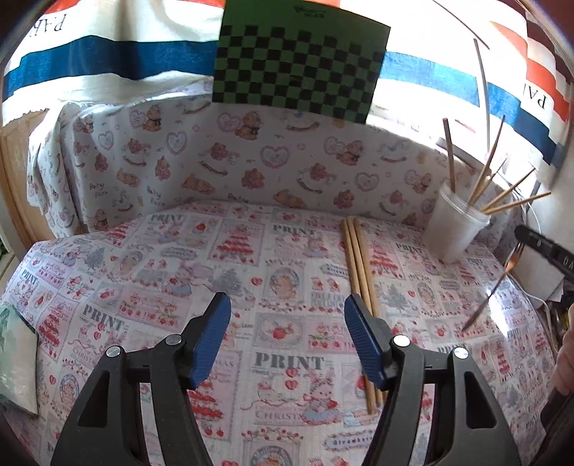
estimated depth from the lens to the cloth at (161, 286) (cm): 18.2
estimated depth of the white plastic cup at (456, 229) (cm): 24.4
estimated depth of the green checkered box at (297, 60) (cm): 16.6
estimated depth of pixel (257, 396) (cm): 12.6
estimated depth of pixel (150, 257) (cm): 21.0
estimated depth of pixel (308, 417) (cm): 11.7
